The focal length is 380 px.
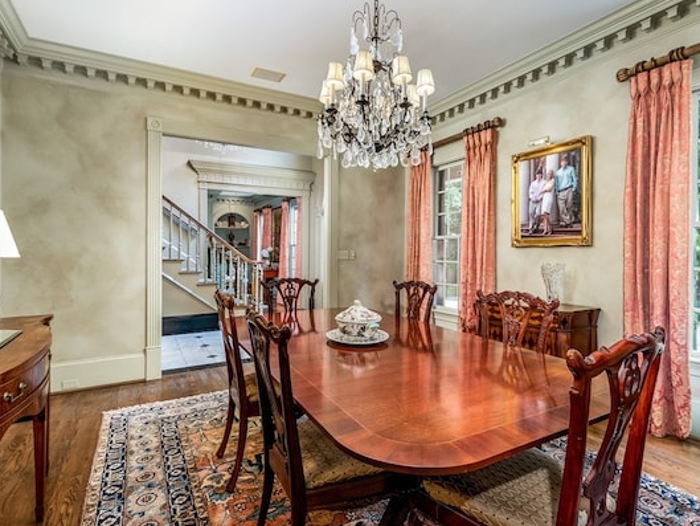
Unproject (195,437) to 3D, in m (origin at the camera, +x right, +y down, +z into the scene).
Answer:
(-1.02, 1.16, 2.59)

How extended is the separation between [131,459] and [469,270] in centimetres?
326

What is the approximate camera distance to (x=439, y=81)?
154 inches

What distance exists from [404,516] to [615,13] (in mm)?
3437

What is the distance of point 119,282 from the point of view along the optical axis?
3.74 meters

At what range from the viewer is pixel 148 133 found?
12.5 feet

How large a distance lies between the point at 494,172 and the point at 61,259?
4.15 m

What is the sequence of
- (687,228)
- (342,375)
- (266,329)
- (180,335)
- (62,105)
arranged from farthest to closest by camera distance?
(180,335)
(62,105)
(687,228)
(342,375)
(266,329)

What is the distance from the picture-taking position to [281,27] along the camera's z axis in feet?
9.67

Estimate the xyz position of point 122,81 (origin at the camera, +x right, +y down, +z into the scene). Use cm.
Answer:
(-213, -171, 372)

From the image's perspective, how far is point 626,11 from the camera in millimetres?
2613

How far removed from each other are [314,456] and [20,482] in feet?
5.98

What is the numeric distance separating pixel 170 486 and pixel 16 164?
306 centimetres

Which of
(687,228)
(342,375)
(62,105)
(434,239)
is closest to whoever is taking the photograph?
(342,375)

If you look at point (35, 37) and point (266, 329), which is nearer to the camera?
point (266, 329)

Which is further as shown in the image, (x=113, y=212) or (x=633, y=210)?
(x=113, y=212)

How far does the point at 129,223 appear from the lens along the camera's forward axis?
3.77 metres

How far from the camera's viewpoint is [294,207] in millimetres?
8504

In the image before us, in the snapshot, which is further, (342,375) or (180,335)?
(180,335)

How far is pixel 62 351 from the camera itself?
354 centimetres

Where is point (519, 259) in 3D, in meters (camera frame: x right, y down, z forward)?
(1.64, -0.04, 3.62)

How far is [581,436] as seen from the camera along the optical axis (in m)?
0.87

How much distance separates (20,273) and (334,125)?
3.06m
